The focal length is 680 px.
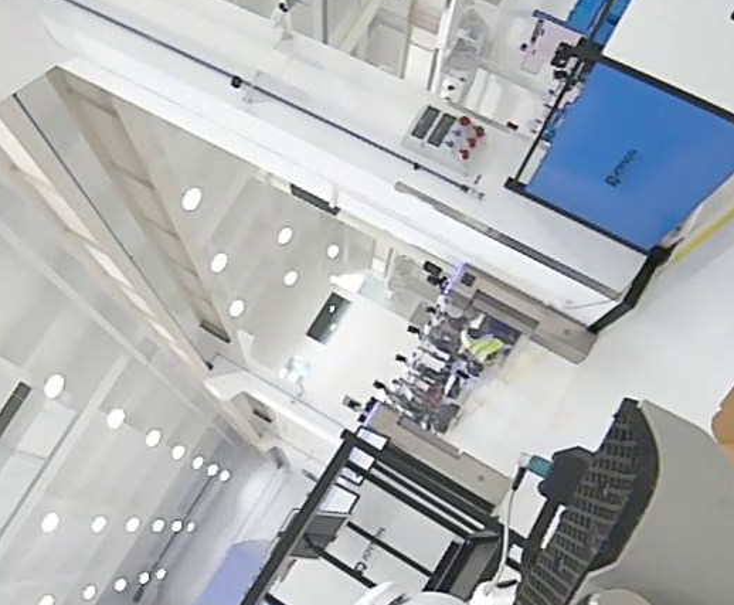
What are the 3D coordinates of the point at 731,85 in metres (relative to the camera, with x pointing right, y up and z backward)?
(1.735, 1.035, -3.646)

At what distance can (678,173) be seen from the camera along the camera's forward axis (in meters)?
4.21

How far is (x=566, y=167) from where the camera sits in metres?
4.49

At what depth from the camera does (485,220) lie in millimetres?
4148

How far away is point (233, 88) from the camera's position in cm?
360.3

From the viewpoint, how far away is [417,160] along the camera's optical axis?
3.89 m

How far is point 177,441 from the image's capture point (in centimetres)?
636.6

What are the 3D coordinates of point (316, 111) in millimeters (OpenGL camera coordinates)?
(-297, 1003, -3729)

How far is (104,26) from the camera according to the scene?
3454 mm

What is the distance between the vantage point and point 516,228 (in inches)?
166.41

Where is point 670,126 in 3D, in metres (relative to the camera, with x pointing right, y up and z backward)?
(1.580, 0.919, -3.966)

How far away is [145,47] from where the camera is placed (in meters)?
3.50
